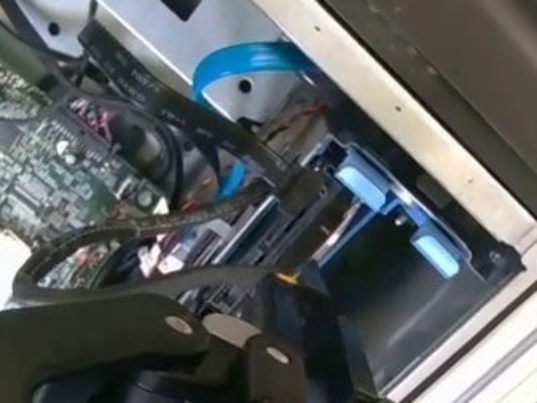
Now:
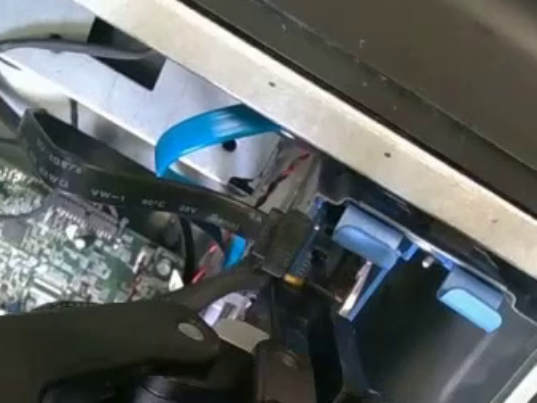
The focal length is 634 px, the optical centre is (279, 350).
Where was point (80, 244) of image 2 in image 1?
[70, 160]
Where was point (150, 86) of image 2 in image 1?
[184, 17]
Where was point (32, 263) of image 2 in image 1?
[16, 170]
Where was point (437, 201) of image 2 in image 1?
[429, 156]
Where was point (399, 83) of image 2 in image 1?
[419, 51]
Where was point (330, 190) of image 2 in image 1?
[338, 133]
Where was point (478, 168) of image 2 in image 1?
[466, 135]
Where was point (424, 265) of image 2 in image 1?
[397, 222]
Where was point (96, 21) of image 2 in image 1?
out of view
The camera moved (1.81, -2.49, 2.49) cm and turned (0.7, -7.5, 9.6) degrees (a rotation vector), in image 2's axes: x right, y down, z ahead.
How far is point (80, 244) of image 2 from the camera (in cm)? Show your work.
Match in image 1: (70, 160)
Lens distortion: small
With the camera's turn undone = (70, 160) rotated by (-0.7, 7.5, -9.6) degrees = (132, 204)
Parallax in x = 132 - 80 = 52 px
Pixels from centre = 132 - 279 = -147 px
Depth = (focal length × move right - pixels from centre × move ahead) / parallax = (634 × 1.81 - (-147) × 2.49) / 52 = (1147.54 - (-366.03)) / 52 = 1513.57 / 52 = 29.1 cm
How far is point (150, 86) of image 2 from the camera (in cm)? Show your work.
Match in image 1: (184, 17)
Lens distortion: small
With the camera's turn undone = (184, 17) rotated by (-0.7, 7.5, -9.6) degrees = (215, 45)
Parallax in x = 215 - 150 = 65 px
Pixels from centre = 215 - 279 = -64 px
Depth = (focal length × move right - pixels from centre × move ahead) / parallax = (634 × 1.81 - (-64) × 2.49) / 65 = (1147.54 - (-159.36)) / 65 = 1306.9 / 65 = 20.1 cm
